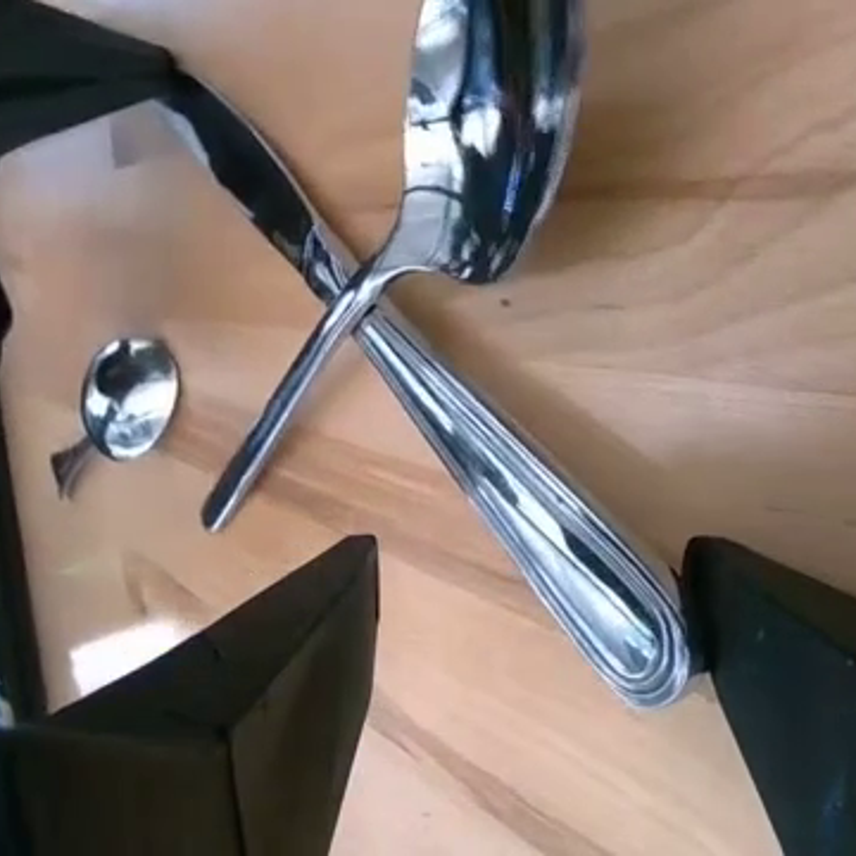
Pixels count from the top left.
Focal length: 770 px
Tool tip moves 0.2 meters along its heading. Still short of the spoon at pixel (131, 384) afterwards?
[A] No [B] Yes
[A]
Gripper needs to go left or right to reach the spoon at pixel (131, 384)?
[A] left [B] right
[A]
